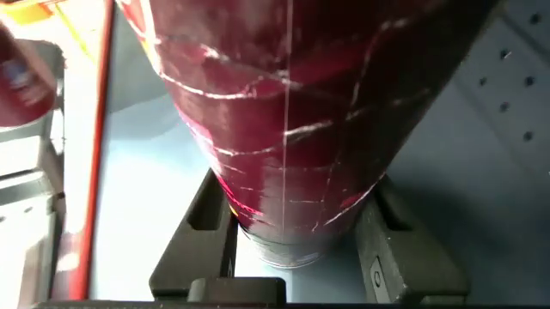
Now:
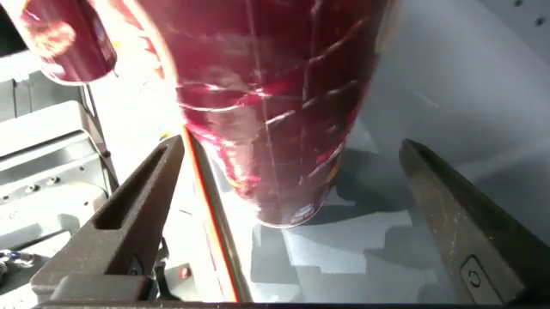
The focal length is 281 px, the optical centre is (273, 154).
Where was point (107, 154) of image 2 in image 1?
[62, 195]
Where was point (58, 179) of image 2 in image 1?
[3, 218]
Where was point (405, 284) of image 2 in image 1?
out of view
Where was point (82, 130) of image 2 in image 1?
[38, 168]
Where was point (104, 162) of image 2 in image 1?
[54, 205]
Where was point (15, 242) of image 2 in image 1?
out of view
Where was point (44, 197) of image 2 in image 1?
out of view
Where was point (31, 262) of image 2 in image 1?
out of view
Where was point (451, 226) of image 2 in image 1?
on the gripper
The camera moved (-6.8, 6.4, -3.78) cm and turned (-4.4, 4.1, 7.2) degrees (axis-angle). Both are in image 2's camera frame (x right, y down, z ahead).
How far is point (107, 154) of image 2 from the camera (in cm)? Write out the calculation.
Same point in image 1: (62, 195)
Lens distortion: small
With the camera's turn undone = (62, 195) rotated by (4.4, -4.1, -7.2) degrees = (38, 203)
Shift in x = 38 - 107 = -69 px
Pixels from centre = 38 - 273 = -235 px
Depth = (focal length * move right - pixels from centre * move ahead) / shift = (281 * (-6.8) - (-235) * (-3.78)) / (-69) = (-1910.8 - 888.3) / (-69) = -2799.1 / (-69) = 40.6 cm
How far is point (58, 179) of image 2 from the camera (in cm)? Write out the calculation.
Same point in image 1: (3, 218)
Lens distortion: small
With the camera's turn undone = (3, 218) rotated by (4.4, -4.1, -7.2) degrees = (-23, 236)
Shift in x = -23 - 58 = -81 px
Pixels from centre = -23 - 273 = -296 px
Depth = (focal length * move right - pixels from centre * move ahead) / shift = (281 * (-6.8) - (-296) * (-3.78)) / (-81) = (-1910.8 - 1118.88) / (-81) = -3029.68 / (-81) = 37.4 cm
